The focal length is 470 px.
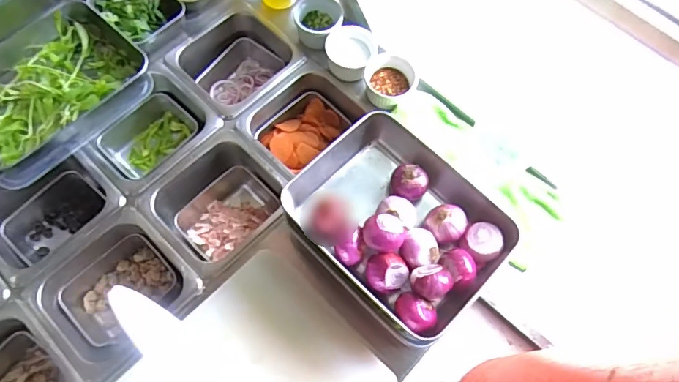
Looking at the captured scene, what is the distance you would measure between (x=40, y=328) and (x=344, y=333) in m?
0.374

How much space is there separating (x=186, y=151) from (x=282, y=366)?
33.2 centimetres

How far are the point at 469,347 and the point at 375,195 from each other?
927mm

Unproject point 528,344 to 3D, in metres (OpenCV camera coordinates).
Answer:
(0.544, 0.441, 1.363)

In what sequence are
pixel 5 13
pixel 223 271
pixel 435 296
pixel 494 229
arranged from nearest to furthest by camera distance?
pixel 435 296 → pixel 494 229 → pixel 223 271 → pixel 5 13

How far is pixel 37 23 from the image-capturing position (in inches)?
29.29

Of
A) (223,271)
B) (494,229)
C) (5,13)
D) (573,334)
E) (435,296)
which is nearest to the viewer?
(435,296)

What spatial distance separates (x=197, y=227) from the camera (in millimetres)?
744

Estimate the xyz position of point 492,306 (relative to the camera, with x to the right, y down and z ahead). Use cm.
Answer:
(45.7, 34.4, 141.3)

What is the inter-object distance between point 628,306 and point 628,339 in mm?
86

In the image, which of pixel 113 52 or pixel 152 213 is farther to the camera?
pixel 113 52

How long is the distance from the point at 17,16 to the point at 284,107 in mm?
429

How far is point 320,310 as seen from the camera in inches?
24.02

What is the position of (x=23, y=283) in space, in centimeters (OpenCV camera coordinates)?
(-41.9, 12.2, 62.7)

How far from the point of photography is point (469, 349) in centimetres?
139.6

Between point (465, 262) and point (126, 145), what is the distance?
22.52 inches

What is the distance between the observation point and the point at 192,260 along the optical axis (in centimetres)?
63.2

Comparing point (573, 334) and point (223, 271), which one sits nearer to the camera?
point (223, 271)

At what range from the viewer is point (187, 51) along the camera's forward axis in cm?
75.7

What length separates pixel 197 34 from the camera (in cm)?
78.0

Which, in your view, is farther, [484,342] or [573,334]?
[484,342]

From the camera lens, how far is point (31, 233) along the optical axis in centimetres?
72.5

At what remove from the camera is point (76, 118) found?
27.10 inches
